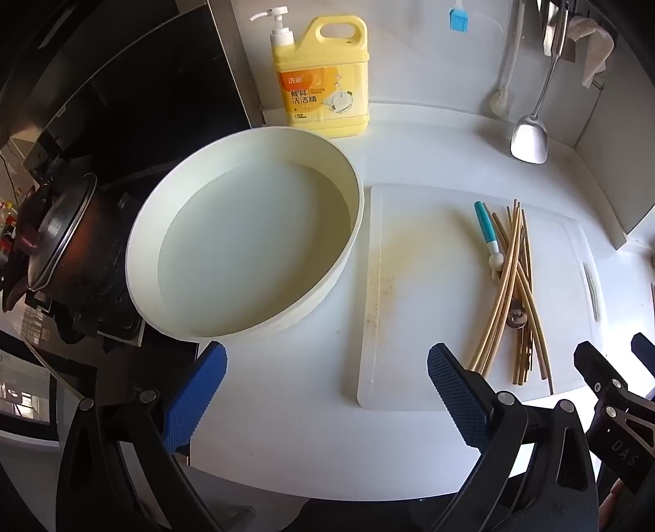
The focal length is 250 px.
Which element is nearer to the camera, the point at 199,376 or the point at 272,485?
the point at 199,376

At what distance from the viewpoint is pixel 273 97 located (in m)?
0.388

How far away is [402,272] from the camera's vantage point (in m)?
0.262

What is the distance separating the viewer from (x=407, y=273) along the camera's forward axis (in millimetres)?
261

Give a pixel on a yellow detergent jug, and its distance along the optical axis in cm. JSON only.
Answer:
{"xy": [321, 77], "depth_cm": 28.1}

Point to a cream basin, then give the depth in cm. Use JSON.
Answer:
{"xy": [245, 254], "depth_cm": 27.6}

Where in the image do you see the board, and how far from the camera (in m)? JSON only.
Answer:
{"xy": [425, 286], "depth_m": 0.252}

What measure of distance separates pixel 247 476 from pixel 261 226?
0.287 m

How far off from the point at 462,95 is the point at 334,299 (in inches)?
17.70

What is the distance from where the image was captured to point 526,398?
0.600 feet

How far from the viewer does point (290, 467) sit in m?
0.193

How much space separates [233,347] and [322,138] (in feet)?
0.861

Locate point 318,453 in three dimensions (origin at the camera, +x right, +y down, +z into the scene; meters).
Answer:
(-0.009, 0.174, 0.198)

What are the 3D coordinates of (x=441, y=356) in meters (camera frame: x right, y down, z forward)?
(0.047, 0.034, 0.093)

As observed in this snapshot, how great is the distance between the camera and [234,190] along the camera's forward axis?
32.5 centimetres

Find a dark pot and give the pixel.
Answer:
[53,245]

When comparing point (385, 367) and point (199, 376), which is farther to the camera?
point (385, 367)

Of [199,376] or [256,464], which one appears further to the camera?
[256,464]

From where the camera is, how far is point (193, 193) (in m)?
0.333

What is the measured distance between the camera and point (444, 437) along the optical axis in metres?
0.187

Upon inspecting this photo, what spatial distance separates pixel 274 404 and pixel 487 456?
0.223 meters
